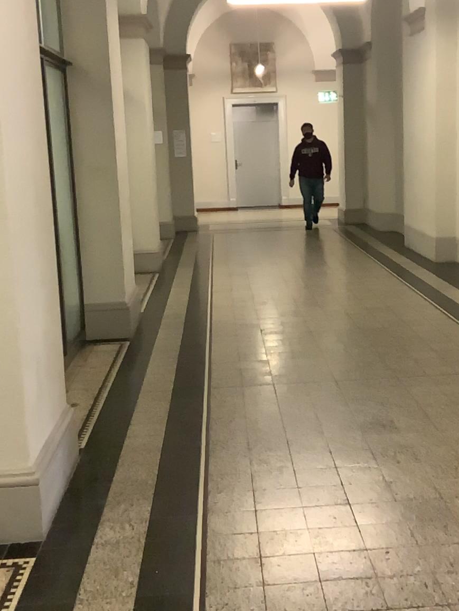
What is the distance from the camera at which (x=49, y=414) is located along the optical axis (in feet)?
12.5

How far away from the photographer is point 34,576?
3150 mm

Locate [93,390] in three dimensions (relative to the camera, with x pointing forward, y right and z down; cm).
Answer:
(474, -75, 47)

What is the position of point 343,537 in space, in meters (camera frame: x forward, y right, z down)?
(3.29, 0.44, 0.89)

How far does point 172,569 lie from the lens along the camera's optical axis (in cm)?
313

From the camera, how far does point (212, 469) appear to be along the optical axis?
4018 millimetres

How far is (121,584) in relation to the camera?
3044mm

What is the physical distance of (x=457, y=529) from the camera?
3.29m

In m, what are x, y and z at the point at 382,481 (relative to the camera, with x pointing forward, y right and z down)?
(3.78, 0.69, 0.79)

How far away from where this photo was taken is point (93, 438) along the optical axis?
14.8 feet

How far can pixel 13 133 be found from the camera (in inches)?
128

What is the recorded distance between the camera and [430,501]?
3548mm
